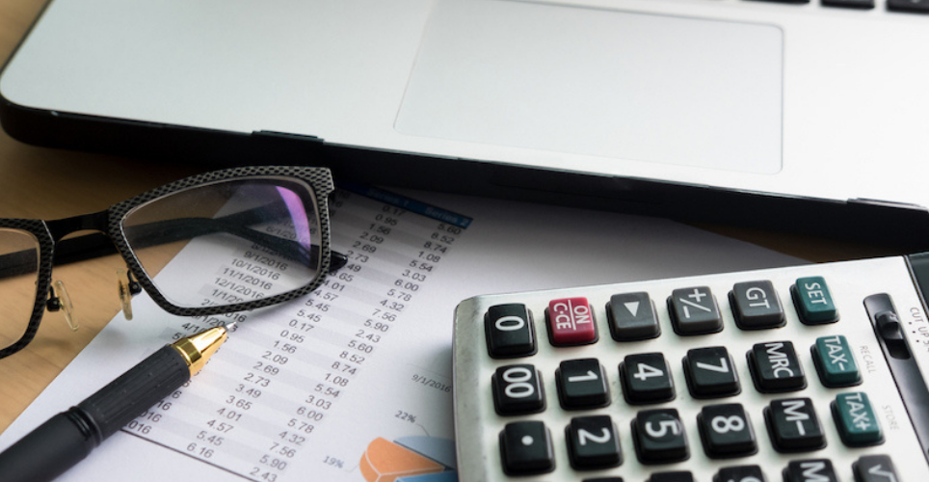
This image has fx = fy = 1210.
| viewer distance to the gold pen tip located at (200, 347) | 30.1 centimetres |
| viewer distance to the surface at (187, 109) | 31.9 centimetres |
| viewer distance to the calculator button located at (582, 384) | 27.3 centimetres |
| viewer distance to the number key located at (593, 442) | 26.5 centimetres |
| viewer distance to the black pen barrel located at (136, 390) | 29.0 centimetres |
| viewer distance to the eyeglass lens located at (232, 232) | 33.1 centimetres |
